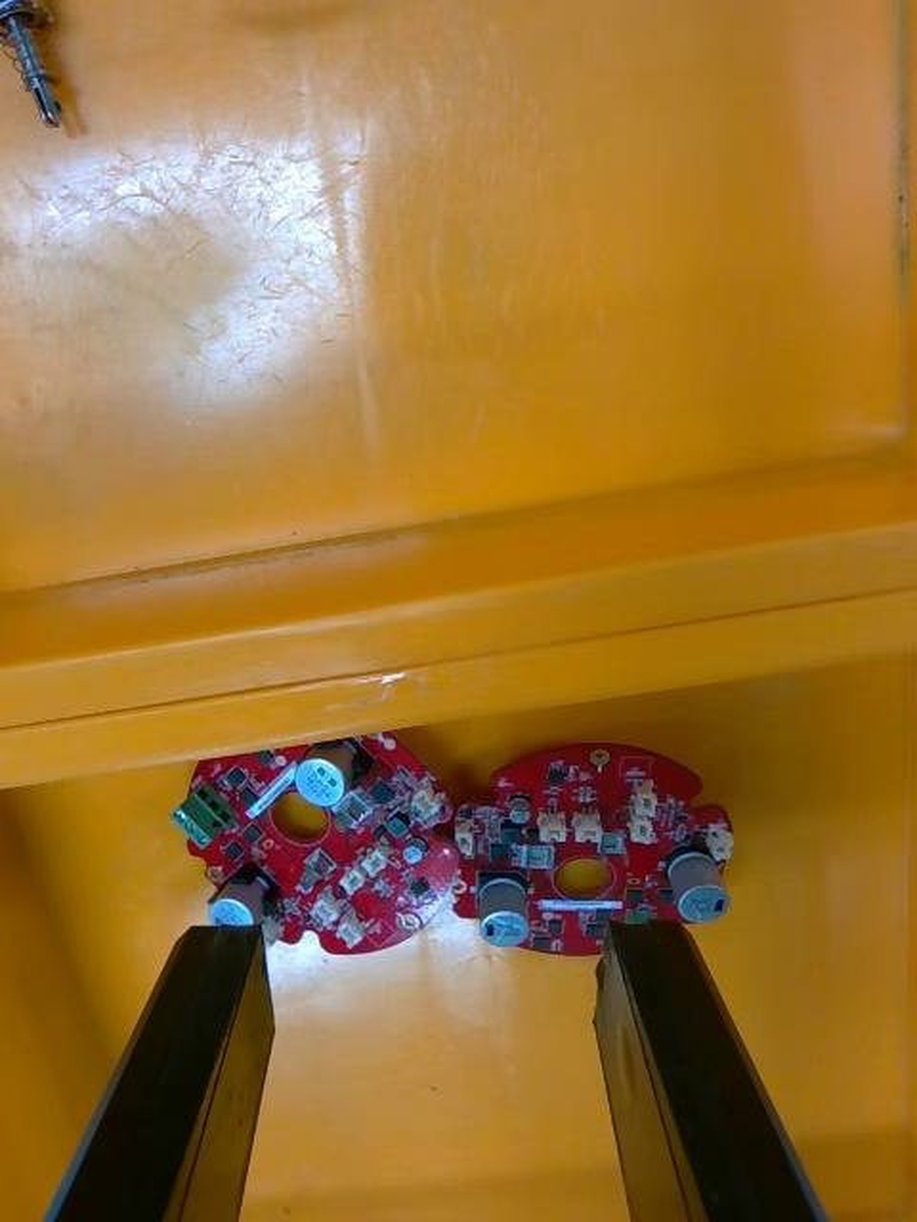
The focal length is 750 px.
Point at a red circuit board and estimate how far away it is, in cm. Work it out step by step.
Position in the image: (631, 812)
Edges: (460, 855), (731, 842)
Size in pixels = sqrt((731 - 460)^2 + (855 - 842)^2) = 271 px
Real size: about 8.7 cm
Distance from the camera = focal length * real size / size in pixels = 750 * 8.7 / 271 = 24.1 cm
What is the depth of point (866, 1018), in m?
0.274
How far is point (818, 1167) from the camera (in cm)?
29.5
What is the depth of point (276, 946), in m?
0.271
